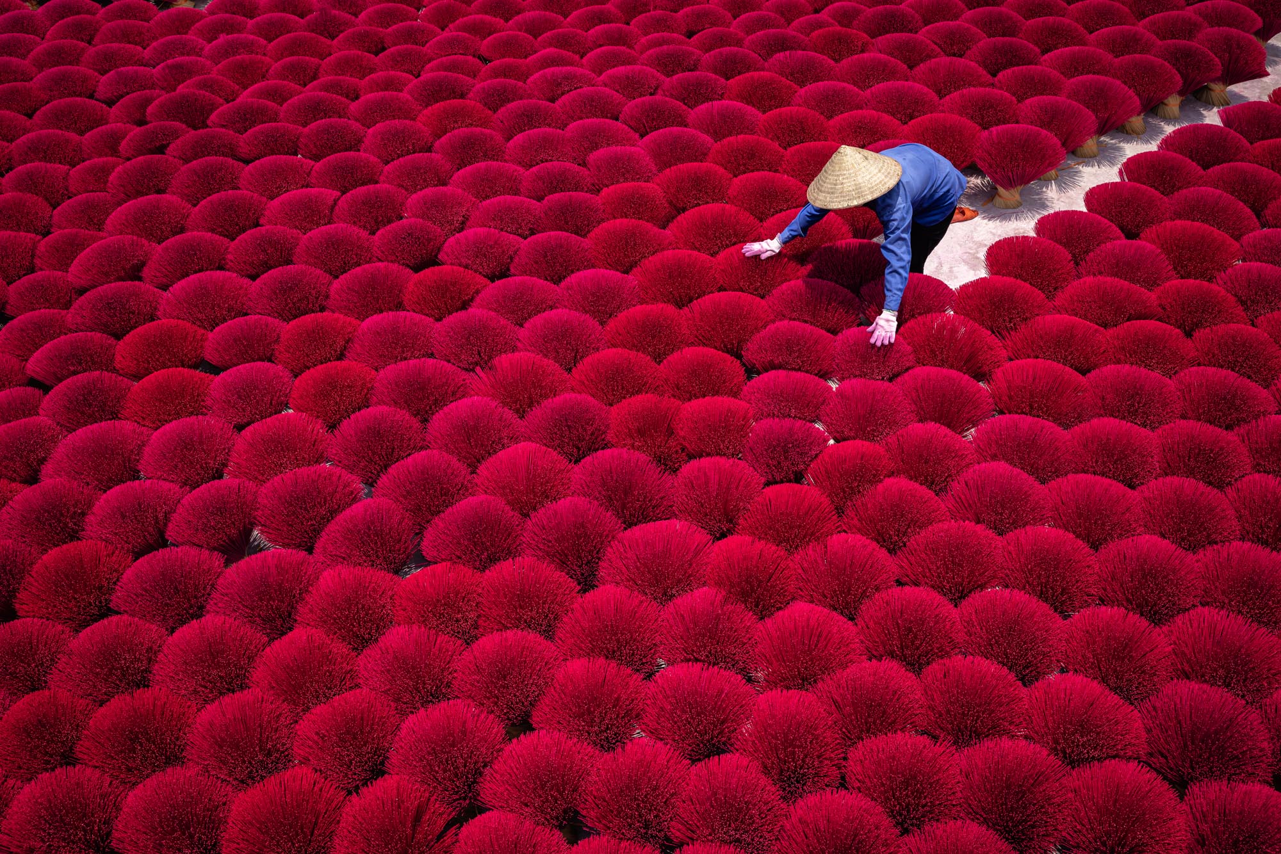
Quick check: width of the blue long-sleeve shirt, in m? 0.49
What's your best estimate of how long the conical straw hat is, in m? 0.40
In this picture, how far from the camera is the conical straw hat, in m? 3.81
